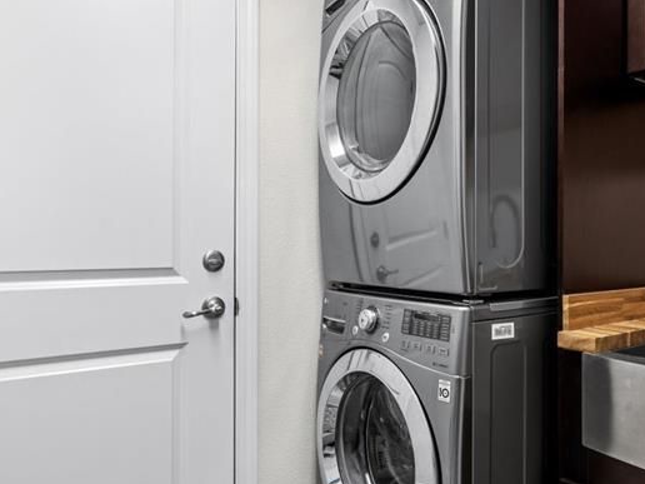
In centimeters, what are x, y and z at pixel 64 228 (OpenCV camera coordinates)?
(-67, -4, 173)

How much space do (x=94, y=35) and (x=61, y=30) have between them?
0.08m

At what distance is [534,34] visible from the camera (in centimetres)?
148

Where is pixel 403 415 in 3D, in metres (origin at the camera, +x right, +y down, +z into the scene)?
(0.22, 0.46, 1.52)

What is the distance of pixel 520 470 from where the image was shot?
1437mm

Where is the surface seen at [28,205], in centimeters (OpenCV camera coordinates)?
(-74, -9, 170)

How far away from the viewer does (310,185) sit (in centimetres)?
205

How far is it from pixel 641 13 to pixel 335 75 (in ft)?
3.04

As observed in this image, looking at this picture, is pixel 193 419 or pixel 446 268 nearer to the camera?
pixel 446 268

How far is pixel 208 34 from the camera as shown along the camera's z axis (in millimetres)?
1884

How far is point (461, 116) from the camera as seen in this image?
53.4 inches

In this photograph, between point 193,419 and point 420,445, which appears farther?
point 193,419

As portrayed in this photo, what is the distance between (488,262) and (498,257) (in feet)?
0.12

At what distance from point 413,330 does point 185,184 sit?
83cm

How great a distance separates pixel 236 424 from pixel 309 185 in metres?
0.81

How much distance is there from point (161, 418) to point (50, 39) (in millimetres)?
1090

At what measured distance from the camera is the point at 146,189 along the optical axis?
1.82m

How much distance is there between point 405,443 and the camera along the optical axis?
1.63m

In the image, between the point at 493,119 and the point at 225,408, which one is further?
the point at 225,408

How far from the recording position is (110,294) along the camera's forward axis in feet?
5.83

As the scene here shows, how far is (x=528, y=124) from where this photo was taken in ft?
4.81
